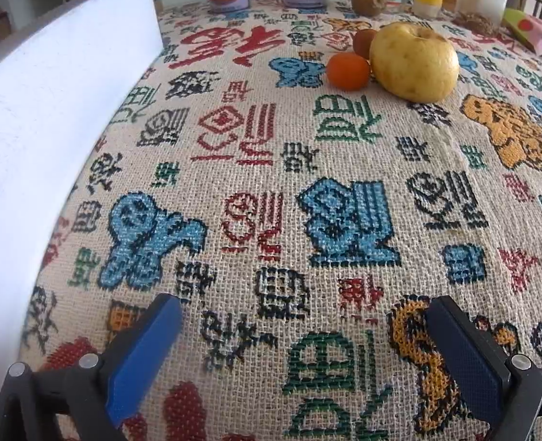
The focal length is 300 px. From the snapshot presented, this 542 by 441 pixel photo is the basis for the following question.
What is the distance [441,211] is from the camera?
0.434 feet

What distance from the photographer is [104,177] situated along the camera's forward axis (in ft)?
0.552

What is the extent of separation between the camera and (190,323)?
0.113 meters

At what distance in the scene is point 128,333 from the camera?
0.270ft

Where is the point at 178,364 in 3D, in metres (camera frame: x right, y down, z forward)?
(-0.037, 0.056, 0.103)

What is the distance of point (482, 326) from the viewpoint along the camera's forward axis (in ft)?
0.317

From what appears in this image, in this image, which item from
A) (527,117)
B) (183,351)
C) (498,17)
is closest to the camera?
(183,351)

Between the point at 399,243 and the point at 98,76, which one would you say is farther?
the point at 98,76

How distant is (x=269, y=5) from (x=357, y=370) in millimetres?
463

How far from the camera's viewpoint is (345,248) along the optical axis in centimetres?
12.7

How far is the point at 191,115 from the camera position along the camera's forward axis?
0.195 metres

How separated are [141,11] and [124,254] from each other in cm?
24.0

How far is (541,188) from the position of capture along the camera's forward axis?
0.134 metres

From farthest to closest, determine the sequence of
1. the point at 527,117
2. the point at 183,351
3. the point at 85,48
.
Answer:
the point at 527,117, the point at 85,48, the point at 183,351

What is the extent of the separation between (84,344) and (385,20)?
446 mm

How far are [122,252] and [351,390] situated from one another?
0.393 feet

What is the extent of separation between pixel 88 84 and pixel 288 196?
0.553ft

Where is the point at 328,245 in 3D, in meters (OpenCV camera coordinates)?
(0.025, 0.011, 0.128)

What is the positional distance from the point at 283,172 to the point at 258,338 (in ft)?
0.282

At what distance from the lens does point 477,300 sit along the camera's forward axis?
0.341 feet

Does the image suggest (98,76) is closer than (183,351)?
No

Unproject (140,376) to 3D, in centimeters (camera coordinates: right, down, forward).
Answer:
(-4.1, 4.7, 7.6)

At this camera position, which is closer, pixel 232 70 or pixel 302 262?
pixel 302 262
